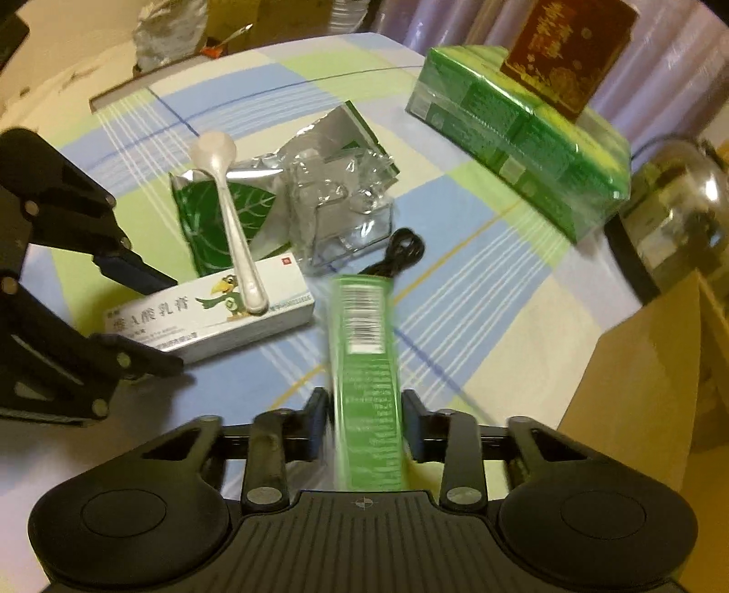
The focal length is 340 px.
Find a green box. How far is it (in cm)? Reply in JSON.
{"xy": [364, 365], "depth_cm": 13.6}
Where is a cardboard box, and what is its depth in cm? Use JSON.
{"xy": [646, 383], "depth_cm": 15.2}
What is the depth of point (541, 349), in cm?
24.9
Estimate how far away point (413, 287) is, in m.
0.245
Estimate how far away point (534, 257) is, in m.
0.294
